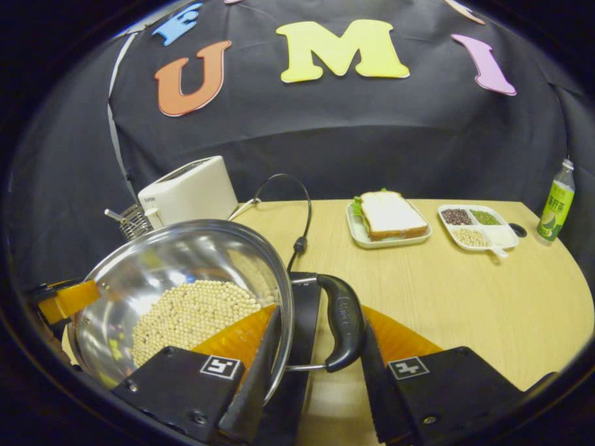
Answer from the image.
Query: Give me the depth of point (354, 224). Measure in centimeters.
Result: 39.7
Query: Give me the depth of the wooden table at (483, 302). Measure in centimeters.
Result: 18.1
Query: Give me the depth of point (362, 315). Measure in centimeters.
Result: 10.7
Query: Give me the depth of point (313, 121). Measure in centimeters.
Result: 53.0
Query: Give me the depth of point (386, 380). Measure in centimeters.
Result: 5.3
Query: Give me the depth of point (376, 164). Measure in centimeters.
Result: 55.2
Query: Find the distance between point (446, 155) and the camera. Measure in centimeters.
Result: 47.4
